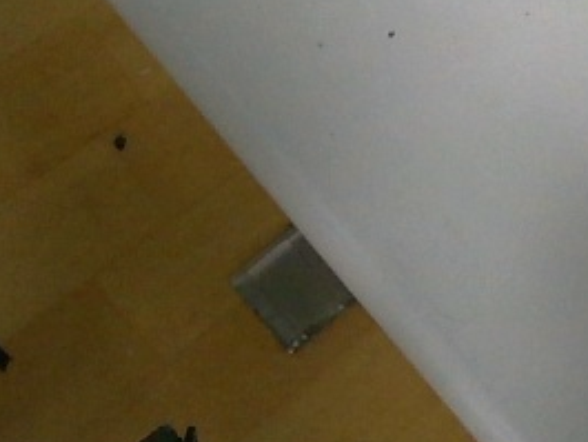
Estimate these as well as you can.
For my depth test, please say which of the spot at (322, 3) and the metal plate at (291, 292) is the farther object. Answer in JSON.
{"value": "metal plate at (291, 292)"}
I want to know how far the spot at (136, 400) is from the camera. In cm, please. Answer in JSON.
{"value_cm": 98.6}
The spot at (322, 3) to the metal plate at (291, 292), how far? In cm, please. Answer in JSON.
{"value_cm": 73.5}
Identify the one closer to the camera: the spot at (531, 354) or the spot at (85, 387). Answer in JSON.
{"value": "spot at (531, 354)"}
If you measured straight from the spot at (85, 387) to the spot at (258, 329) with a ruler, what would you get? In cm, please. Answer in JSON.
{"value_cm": 19.1}
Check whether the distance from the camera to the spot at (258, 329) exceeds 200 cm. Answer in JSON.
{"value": false}
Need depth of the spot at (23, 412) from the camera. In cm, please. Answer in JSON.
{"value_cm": 96.0}
